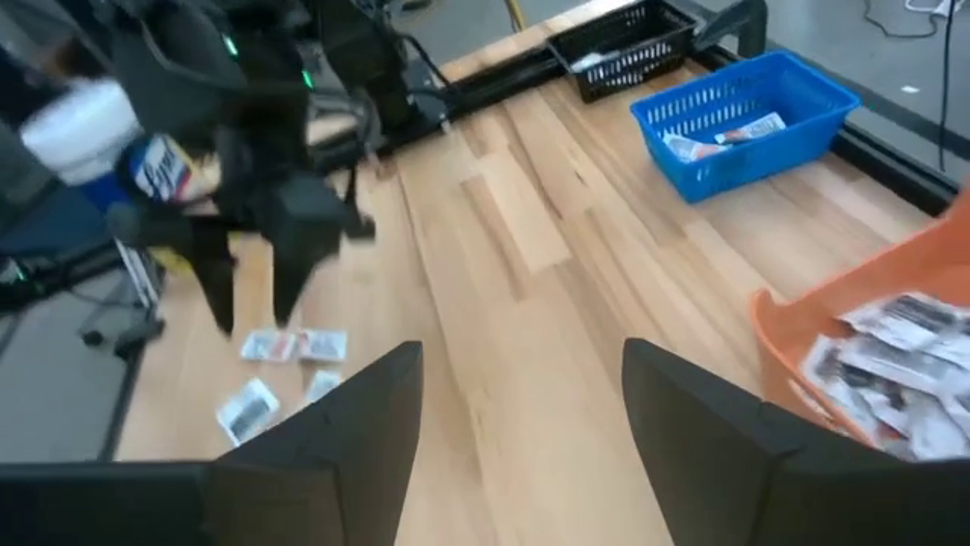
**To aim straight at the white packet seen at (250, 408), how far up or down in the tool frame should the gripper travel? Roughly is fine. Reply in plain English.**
In the gripper frame, the white packet seen at (250, 408)'s up/down displacement from the approach line is 21cm down.

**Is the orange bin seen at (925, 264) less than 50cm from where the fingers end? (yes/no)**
yes

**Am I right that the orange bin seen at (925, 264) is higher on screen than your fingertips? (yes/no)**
Yes.

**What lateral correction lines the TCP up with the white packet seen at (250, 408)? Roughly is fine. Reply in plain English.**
The side-to-side move that centers the gripper on the white packet seen at (250, 408) is 22cm to the left.

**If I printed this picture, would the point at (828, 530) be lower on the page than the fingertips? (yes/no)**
Yes.

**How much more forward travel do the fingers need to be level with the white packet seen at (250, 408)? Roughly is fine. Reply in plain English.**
The white packet seen at (250, 408) lies ahead of the gripper tips, along the gripper axis, by 28cm.

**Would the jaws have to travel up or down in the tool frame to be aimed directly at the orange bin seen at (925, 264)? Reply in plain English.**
In the gripper's own frame, the vertical direction toward the orange bin seen at (925, 264) is down.

